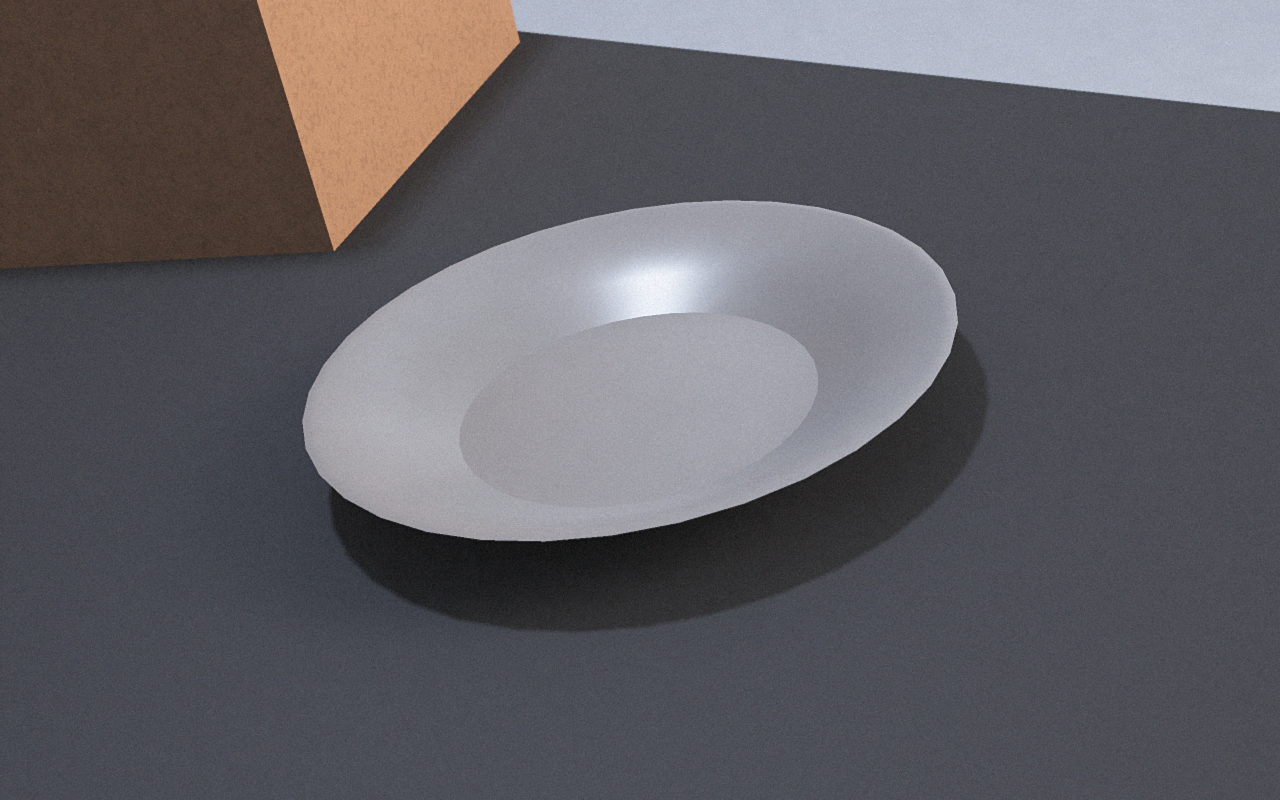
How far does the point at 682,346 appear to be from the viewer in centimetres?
46.2

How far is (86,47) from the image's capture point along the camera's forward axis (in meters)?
0.557

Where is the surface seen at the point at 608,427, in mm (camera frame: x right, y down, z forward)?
(-8, 7, 432)

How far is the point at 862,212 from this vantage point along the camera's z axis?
52.3 cm

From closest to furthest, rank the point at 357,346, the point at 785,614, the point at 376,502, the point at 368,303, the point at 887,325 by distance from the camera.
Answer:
1. the point at 785,614
2. the point at 376,502
3. the point at 887,325
4. the point at 357,346
5. the point at 368,303

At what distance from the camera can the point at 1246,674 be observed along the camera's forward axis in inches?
12.51

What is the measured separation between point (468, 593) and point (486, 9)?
1.240 ft

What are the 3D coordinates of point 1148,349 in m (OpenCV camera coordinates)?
(0.128, -0.013, 0.423)

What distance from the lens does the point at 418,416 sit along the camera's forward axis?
1.461 ft

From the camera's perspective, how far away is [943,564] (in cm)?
36.4

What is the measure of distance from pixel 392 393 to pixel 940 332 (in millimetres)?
147

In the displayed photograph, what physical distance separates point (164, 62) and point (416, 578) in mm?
242

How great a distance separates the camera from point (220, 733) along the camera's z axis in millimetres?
360

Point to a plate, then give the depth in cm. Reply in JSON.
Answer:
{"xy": [630, 370], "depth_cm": 45.5}

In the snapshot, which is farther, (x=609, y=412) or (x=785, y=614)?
(x=609, y=412)

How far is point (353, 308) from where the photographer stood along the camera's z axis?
53.2 cm

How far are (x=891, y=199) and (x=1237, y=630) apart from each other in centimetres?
22.9

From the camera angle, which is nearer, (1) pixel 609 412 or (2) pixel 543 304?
(1) pixel 609 412
